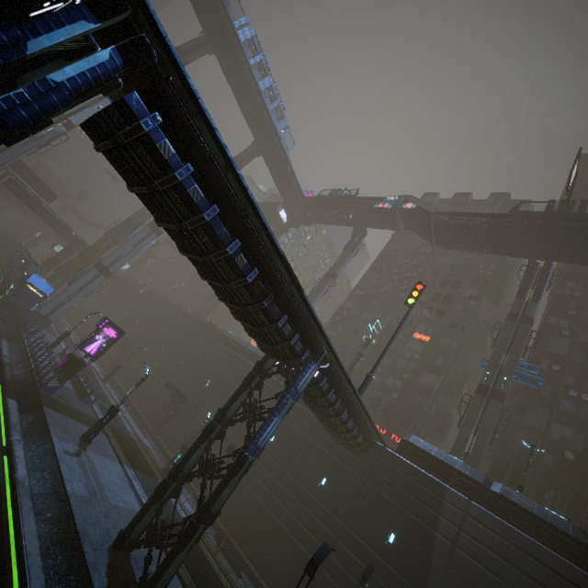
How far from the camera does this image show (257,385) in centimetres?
1596

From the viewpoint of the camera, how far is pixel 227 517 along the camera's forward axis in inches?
941

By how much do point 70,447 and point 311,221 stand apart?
49.0 meters

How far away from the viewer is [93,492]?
575 inches

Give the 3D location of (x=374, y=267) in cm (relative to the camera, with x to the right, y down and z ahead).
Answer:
(1417, -461, 5181)

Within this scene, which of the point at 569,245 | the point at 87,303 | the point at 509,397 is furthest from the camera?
the point at 87,303

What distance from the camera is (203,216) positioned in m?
8.85

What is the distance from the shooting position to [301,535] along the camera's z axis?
2095 cm

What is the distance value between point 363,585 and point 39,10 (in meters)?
23.8

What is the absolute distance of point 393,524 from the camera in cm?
1958

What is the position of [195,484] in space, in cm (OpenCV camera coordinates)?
(-909, 1755, 2706)

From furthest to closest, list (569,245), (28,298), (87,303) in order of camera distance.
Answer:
1. (87,303)
2. (28,298)
3. (569,245)

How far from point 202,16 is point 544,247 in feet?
166

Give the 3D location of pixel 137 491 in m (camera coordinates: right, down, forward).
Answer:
(-9.56, 12.08, 17.94)

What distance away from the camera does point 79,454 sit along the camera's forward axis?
16.8 m

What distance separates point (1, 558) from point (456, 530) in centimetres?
2214

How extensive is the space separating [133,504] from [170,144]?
18755 mm

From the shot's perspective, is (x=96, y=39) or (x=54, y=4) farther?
(x=96, y=39)

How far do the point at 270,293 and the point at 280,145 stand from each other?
145ft

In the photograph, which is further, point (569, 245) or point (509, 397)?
point (509, 397)

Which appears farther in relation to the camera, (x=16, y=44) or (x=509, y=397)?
(x=509, y=397)

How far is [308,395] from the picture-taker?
17141 millimetres

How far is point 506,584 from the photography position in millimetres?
16016
